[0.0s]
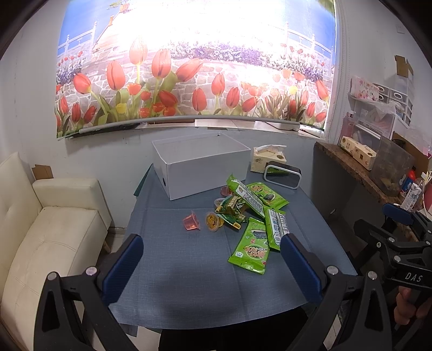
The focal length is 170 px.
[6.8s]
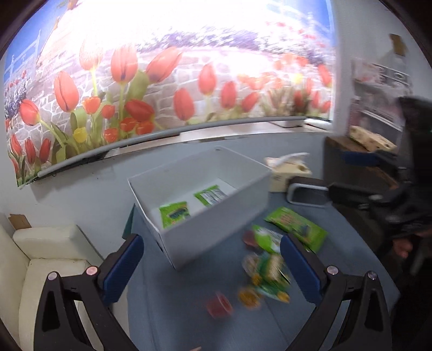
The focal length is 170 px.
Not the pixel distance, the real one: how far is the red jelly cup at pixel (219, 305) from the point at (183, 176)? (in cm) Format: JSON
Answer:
{"estimate_cm": 34.2}
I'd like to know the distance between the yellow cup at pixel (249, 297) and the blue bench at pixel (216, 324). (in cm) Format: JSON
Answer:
{"estimate_cm": 7.5}
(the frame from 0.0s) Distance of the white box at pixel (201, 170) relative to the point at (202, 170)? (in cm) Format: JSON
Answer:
{"estimate_cm": 0.4}
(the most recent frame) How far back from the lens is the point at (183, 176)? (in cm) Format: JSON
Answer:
{"estimate_cm": 46.5}
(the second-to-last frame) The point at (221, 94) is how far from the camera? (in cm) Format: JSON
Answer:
{"estimate_cm": 61.9}
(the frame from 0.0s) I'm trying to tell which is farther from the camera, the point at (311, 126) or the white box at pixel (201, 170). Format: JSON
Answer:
{"estimate": "point at (311, 126)"}
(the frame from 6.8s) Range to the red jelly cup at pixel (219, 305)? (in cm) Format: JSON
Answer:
{"estimate_cm": 23.6}
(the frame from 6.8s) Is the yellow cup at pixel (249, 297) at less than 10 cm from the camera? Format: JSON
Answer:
{"estimate": false}
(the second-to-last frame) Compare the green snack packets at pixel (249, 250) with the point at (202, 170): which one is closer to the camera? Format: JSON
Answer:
{"estimate": "green snack packets at pixel (249, 250)"}
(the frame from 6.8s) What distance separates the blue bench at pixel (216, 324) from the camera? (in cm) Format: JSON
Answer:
{"estimate_cm": 20.6}
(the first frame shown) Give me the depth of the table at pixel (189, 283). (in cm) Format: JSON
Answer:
{"estimate_cm": 27.8}
